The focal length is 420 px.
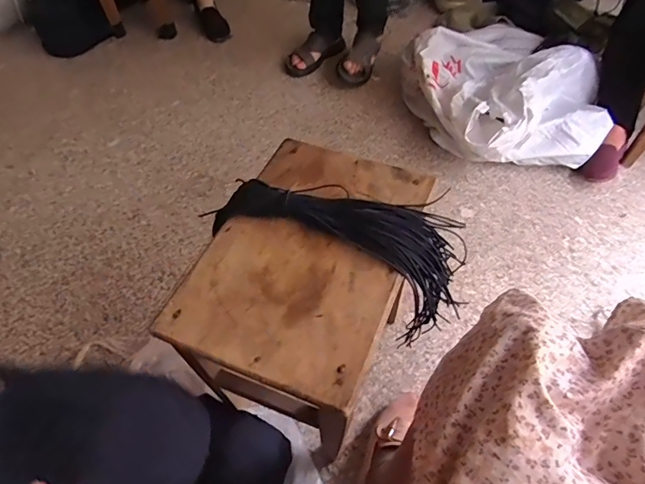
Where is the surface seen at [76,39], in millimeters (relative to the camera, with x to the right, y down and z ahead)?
(-896, -741, 1644)

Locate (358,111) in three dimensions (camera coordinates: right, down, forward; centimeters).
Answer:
(11.6, -40.9, 132.5)

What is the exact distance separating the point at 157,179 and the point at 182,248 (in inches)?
9.73

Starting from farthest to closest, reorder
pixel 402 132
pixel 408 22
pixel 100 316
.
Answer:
pixel 408 22 → pixel 402 132 → pixel 100 316

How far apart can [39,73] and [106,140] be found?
0.473 m

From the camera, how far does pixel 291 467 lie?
699mm

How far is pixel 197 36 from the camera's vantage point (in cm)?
163.4

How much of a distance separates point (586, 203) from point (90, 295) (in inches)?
49.25

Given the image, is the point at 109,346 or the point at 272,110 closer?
the point at 109,346

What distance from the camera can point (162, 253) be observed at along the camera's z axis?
102.0cm

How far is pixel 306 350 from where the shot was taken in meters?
0.435

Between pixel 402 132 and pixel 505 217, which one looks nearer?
pixel 505 217

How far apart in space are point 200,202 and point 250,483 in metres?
0.681

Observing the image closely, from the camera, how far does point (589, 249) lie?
3.269ft

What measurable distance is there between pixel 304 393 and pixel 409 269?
0.182 m

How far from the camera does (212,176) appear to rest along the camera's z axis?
46.53 inches

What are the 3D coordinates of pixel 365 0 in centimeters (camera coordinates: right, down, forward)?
(13.2, -72.8, 127.2)

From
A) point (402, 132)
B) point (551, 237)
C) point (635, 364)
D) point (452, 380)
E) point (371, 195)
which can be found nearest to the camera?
point (635, 364)

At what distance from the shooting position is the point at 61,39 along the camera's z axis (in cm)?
159.9

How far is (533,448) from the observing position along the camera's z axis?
0.342m

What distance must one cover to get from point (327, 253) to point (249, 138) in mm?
852

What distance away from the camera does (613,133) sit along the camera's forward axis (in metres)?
1.181

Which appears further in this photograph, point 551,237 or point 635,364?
point 551,237
